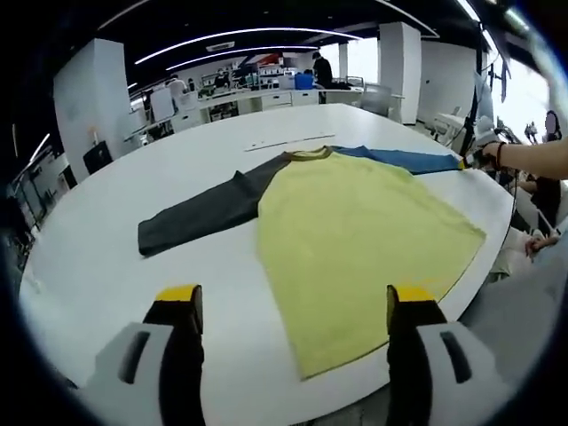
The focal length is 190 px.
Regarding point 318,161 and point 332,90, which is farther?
point 332,90

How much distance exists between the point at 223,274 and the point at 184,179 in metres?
0.317

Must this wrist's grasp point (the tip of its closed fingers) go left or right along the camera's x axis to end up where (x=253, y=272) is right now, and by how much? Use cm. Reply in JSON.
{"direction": "left", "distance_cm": 4.6}

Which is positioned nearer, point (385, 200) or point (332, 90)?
point (385, 200)

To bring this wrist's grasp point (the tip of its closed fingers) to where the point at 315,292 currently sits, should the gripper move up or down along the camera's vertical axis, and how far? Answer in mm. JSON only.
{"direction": "down", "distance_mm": 43}

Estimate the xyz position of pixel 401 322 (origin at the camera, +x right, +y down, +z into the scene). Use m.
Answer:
(0.056, 0.058, 0.070)

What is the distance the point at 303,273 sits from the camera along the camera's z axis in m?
0.214

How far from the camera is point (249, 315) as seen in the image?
0.176m

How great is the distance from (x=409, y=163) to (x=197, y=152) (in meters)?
0.651

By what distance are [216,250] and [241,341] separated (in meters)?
0.134

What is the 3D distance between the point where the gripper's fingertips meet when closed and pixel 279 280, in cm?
9.2

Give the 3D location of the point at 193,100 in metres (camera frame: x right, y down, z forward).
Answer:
(-1.200, -1.307, 1.757)

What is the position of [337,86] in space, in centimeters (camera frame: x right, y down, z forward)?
(70.9, -190.9, 241.5)

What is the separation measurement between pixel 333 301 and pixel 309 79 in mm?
2795

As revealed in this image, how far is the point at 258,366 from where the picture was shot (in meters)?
0.132

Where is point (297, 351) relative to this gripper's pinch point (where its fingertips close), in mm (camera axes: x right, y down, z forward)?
(8, 88, 19)

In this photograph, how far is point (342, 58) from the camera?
15.670ft

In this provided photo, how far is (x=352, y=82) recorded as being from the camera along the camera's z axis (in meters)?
3.711

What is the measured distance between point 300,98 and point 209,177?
2.306 m

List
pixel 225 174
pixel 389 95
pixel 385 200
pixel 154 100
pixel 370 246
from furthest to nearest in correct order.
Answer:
pixel 389 95 → pixel 154 100 → pixel 225 174 → pixel 385 200 → pixel 370 246

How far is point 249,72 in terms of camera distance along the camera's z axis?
4566 millimetres

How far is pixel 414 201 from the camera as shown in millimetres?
300

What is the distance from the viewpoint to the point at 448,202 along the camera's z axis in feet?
0.960

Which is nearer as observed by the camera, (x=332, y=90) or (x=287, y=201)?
(x=287, y=201)

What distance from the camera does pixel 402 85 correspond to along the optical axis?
291.5 cm

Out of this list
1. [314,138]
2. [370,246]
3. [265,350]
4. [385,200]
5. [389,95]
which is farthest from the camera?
[389,95]

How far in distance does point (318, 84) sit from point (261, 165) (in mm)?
2632
